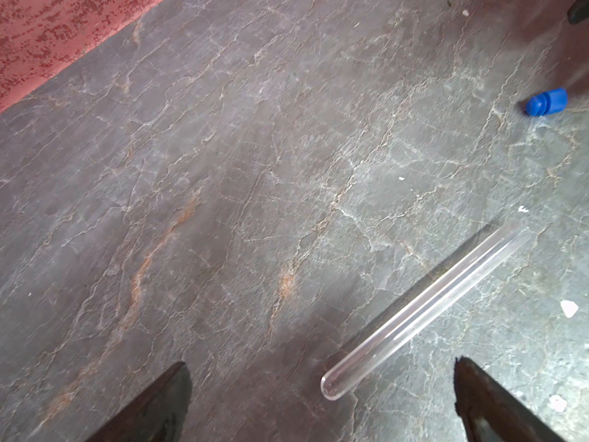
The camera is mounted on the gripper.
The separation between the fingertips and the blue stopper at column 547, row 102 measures 22 centimetres.
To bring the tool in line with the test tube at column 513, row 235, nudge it right.
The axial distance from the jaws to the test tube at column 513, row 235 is 9 centimetres.
